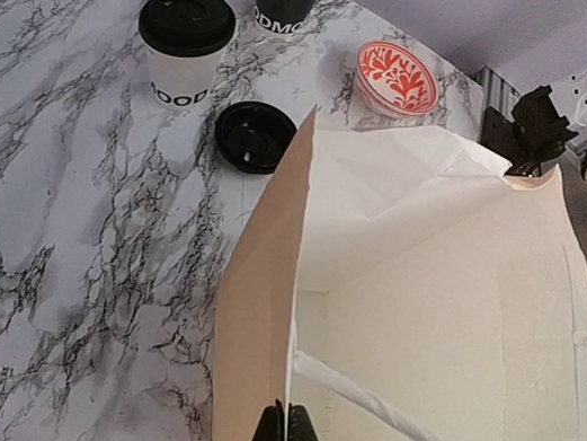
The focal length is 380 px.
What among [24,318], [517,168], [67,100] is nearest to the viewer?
[24,318]

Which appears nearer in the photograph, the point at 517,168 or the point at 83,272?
the point at 83,272

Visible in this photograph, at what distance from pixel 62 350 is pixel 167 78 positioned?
0.27 m

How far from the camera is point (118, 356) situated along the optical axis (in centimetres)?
29.4

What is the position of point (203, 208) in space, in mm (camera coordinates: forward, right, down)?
(364, -88, -12)

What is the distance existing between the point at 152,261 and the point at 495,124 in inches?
21.08

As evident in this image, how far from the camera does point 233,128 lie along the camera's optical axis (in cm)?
39.6

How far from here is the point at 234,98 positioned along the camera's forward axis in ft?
1.37

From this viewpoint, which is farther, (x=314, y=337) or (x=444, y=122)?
(x=444, y=122)

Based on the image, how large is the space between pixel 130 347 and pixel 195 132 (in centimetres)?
22.7

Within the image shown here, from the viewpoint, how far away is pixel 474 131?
1.744 feet

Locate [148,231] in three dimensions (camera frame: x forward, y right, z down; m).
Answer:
(0.339, -0.136, 0.010)

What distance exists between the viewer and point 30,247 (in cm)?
29.8

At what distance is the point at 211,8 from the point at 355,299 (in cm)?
27.5

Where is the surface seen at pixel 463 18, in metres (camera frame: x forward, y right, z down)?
(0.566, 0.304, -0.357)

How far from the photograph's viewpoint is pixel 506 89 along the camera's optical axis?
624 millimetres

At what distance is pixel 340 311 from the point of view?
0.944ft

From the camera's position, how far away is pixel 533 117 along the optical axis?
1.350 ft

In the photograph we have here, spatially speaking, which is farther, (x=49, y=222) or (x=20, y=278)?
(x=49, y=222)

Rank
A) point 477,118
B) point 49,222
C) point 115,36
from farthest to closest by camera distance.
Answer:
point 477,118 → point 115,36 → point 49,222

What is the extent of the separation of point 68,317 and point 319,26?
0.49m

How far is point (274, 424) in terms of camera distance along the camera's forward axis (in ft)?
0.26

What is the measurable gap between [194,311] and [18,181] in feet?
0.73
